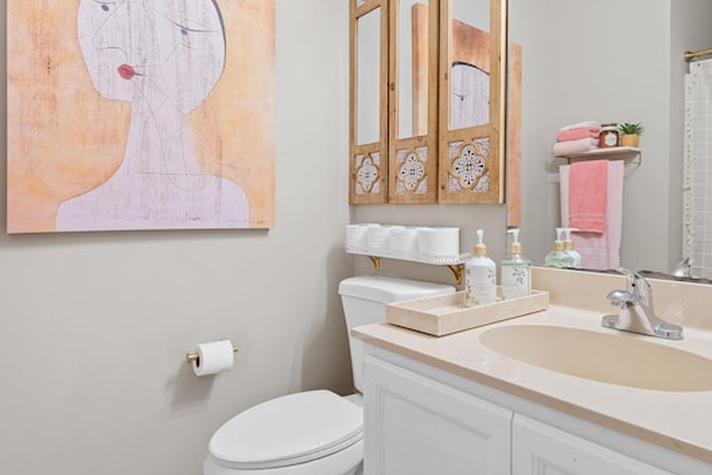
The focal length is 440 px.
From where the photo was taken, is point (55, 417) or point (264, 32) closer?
point (55, 417)

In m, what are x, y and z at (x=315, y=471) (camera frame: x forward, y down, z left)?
(1.23, 0.63, 0.11)

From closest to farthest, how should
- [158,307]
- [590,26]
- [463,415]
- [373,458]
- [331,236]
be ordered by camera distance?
[463,415]
[373,458]
[590,26]
[158,307]
[331,236]

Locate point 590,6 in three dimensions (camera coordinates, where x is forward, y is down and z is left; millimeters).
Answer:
(1211, -653, -661)

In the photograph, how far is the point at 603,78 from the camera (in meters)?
1.19

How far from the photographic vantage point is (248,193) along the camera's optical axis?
1652mm

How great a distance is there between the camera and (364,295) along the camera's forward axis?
1.63 meters

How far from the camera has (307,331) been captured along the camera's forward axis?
1.86 metres

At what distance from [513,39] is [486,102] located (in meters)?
0.21

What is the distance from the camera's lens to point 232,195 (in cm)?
162

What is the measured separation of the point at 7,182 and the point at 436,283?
1350mm

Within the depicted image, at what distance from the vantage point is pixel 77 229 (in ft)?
4.44

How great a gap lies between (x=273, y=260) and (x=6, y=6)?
43.8 inches

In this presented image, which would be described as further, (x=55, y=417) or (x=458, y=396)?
(x=55, y=417)

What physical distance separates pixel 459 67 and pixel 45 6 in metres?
1.26

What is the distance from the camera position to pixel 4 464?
4.30ft

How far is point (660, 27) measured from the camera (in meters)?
1.08

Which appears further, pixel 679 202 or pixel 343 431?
pixel 343 431

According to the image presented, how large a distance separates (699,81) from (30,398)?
1.98 meters

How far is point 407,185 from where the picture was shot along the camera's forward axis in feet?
5.52

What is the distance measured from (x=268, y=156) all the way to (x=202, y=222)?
0.35m

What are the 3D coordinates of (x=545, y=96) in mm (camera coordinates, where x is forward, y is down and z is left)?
(1307, -426, -572)

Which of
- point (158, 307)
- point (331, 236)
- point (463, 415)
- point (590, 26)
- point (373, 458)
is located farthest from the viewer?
point (331, 236)
